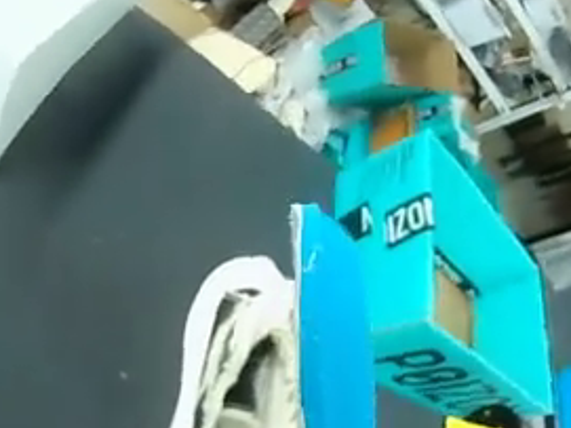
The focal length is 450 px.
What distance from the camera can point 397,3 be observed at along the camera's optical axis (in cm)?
185.7

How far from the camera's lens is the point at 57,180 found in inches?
14.69

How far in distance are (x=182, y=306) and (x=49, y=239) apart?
0.473ft

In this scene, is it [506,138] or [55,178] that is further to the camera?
[506,138]

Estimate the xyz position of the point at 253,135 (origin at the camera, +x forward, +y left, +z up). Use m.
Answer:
(0.594, 0.043, 0.106)

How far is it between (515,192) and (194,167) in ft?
10.591

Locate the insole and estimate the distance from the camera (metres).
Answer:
(336, 380), 0.072 metres

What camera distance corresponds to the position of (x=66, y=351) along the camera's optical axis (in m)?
0.318

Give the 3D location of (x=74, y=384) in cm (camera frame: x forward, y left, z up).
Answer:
(31.0, 17.3, -12.4)

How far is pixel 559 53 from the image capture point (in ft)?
5.503

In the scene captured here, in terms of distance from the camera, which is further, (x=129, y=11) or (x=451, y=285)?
(x=451, y=285)

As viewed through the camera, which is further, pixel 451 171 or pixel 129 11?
pixel 451 171

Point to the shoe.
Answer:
(226, 420)

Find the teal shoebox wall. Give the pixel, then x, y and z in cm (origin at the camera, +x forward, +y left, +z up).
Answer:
(451,304), at (73.7, -29.4, -15.4)

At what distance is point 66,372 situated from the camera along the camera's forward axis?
310 mm

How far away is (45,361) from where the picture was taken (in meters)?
0.302

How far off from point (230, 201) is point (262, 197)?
5.4 centimetres

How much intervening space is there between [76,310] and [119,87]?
0.253 meters

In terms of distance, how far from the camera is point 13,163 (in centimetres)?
34.6

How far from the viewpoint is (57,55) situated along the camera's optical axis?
0.335 meters
